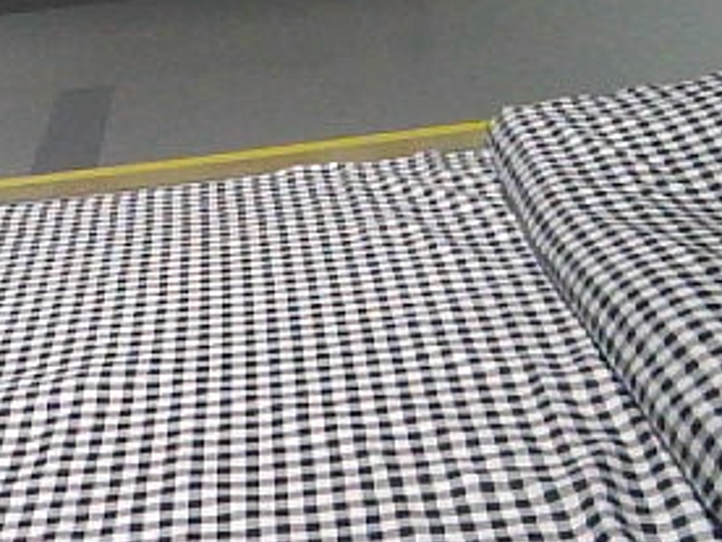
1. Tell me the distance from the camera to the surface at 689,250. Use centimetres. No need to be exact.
106
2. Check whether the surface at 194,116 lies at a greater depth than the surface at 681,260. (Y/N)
Y.
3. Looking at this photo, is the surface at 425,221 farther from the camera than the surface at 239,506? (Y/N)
Y.
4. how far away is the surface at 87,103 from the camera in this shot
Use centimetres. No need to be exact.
348
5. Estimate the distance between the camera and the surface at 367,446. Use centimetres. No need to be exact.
95
